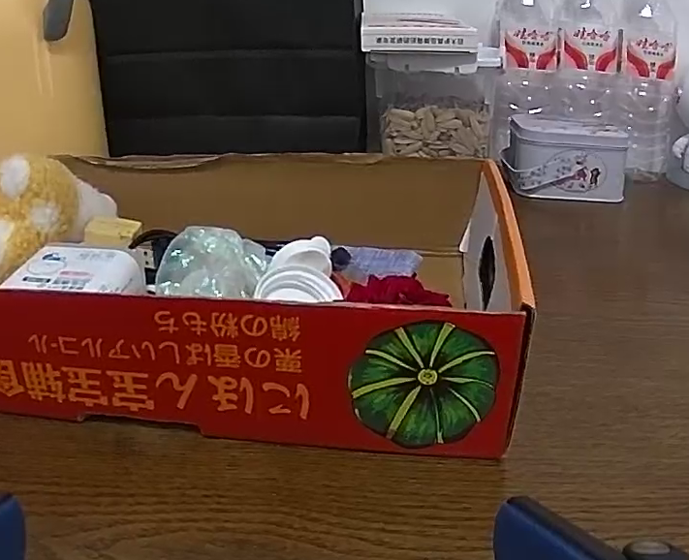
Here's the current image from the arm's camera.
[request] Can you tell how far the point at x=575, y=238 is from the camera? Use millimeters. Return JSON.
[reply] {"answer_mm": 544}
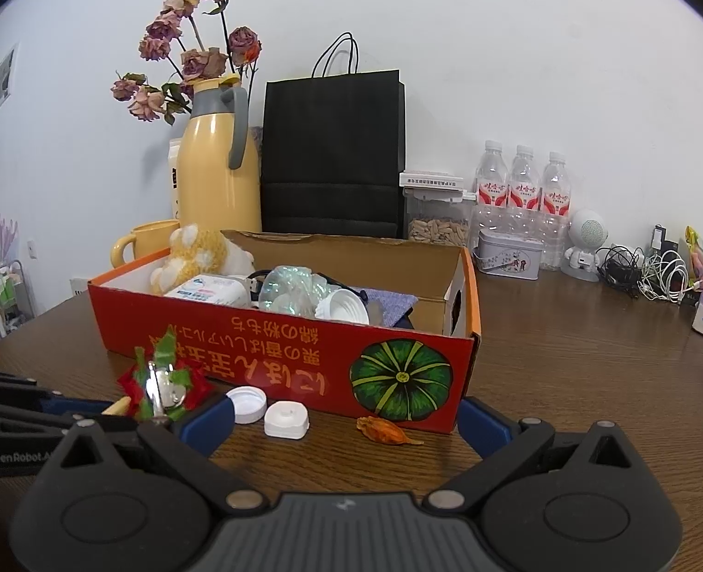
[request] Can you tell how far the point at x=441, y=470 is from the camera? Use millimeters. Return JSON.
[reply] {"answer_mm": 170}
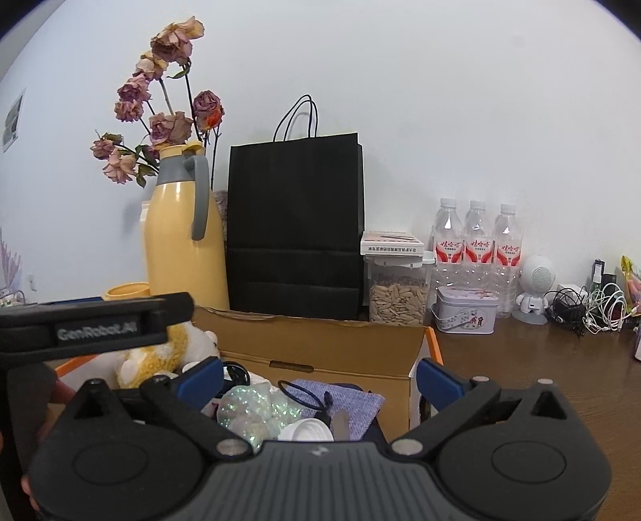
[request] Can you tell how far the point at x=198, y=337 is from the camera? Use millimeters. Return JSON.
[reply] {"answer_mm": 310}
